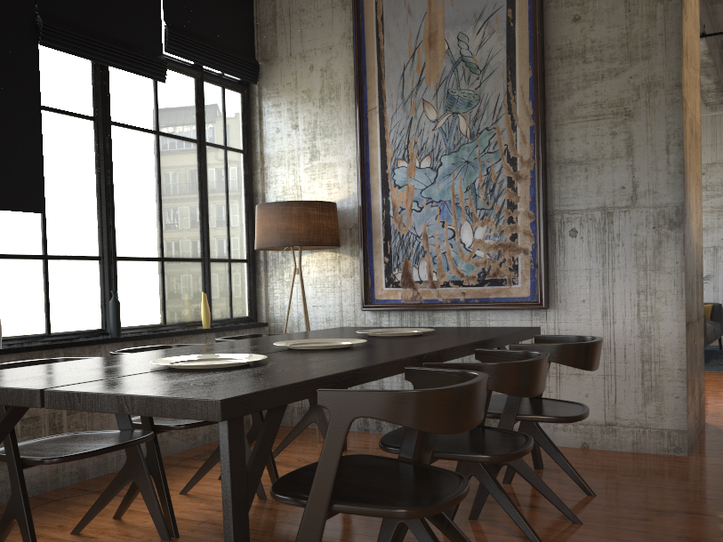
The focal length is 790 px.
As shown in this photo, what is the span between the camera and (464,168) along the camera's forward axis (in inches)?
260

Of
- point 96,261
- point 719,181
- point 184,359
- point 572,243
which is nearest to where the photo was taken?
point 184,359

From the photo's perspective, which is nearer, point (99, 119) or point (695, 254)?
point (99, 119)

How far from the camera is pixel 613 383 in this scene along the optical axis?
6116 millimetres

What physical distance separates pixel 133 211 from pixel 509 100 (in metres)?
3.11

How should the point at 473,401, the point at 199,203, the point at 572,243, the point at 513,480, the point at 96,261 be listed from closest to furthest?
the point at 473,401 < the point at 513,480 < the point at 96,261 < the point at 572,243 < the point at 199,203

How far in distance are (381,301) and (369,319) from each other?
9.1 inches

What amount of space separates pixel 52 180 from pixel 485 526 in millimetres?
3696

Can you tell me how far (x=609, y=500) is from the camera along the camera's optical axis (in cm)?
473

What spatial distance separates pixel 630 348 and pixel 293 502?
403 cm

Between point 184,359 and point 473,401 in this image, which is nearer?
point 473,401

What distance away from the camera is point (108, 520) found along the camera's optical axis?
4501mm

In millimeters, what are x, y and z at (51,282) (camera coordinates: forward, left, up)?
(5426, 2170, -77)

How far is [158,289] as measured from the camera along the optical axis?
6.39 metres

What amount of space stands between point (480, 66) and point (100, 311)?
11.8 feet

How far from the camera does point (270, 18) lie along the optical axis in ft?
24.9

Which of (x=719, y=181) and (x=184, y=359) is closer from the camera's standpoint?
(x=184, y=359)

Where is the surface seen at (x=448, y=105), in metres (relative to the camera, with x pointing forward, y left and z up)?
(6.68, -0.72, 1.38)

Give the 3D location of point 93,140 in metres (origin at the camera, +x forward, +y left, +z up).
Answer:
(5.84, 1.99, 0.97)

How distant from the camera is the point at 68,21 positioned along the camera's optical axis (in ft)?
18.3

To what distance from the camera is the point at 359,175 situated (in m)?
6.98

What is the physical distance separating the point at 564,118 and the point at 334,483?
4434mm

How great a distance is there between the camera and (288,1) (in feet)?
24.6
